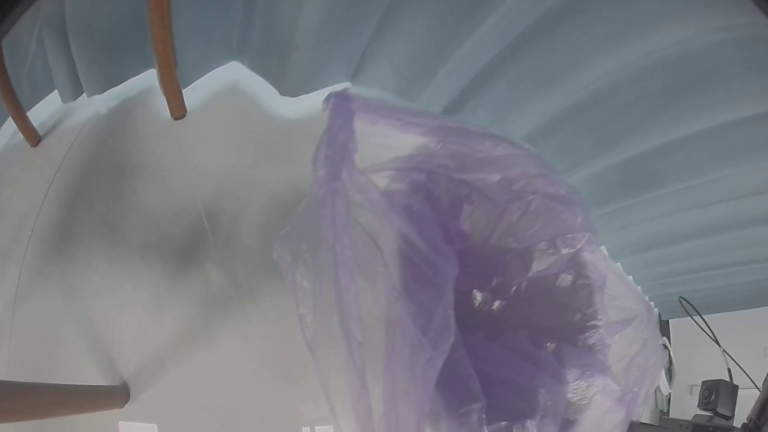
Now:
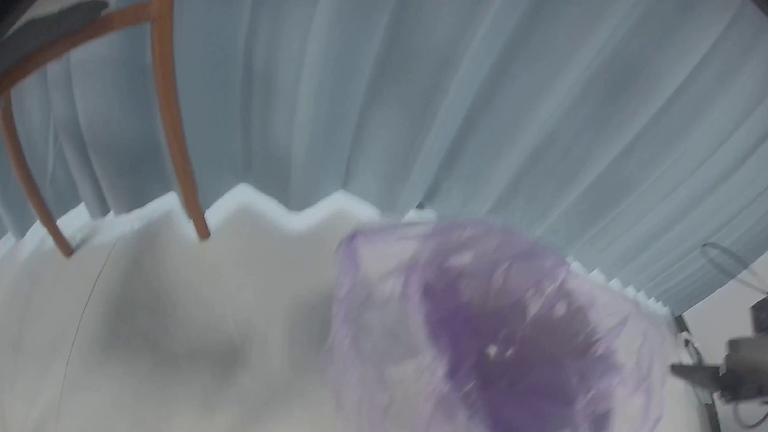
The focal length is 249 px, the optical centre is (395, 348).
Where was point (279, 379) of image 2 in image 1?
[240, 280]
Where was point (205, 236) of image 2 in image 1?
[180, 115]
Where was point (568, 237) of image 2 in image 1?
[587, 199]
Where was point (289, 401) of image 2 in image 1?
[248, 306]
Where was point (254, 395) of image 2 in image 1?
[211, 296]
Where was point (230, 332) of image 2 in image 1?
[193, 224]
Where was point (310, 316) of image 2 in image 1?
[285, 215]
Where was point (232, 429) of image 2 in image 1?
[185, 331]
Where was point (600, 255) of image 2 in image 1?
[611, 229]
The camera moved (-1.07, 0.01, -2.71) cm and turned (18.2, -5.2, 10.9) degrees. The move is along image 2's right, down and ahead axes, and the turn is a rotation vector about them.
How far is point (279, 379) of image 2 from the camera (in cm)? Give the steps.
Match in image 1: (240, 280)
Lens distortion: too large to triangulate
Estimated depth ≈ 33.3 cm
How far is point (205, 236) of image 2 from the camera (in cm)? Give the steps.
Match in image 1: (180, 115)
Lens distortion: too large to triangulate
Estimated depth ≈ 36.8 cm
